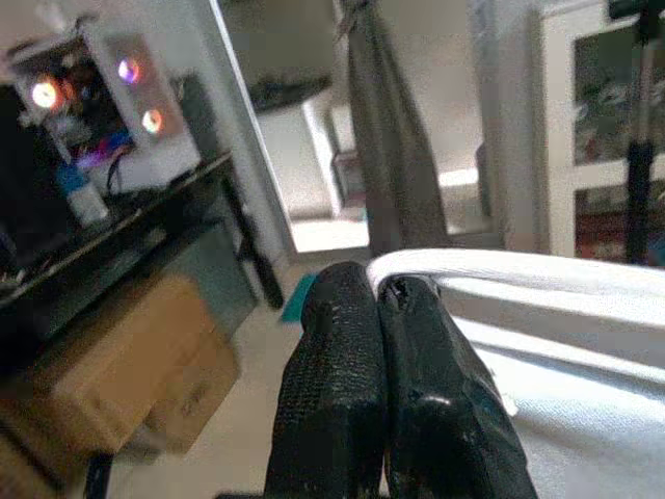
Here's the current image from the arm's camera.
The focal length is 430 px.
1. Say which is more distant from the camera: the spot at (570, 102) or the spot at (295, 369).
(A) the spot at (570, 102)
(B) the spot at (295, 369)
(A) the spot at (570, 102)
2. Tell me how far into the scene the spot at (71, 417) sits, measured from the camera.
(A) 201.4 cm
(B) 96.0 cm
(B) 96.0 cm
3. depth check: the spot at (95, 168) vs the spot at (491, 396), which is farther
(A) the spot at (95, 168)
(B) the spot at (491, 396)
(A) the spot at (95, 168)
